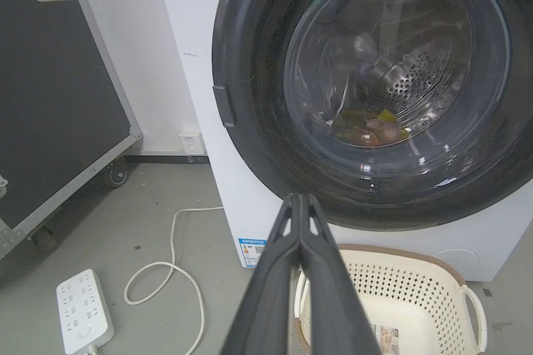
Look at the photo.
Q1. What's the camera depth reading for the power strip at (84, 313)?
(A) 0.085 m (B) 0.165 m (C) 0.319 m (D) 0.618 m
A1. (D) 0.618 m

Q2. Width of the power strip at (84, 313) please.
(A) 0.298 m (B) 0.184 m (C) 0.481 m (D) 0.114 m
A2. (D) 0.114 m

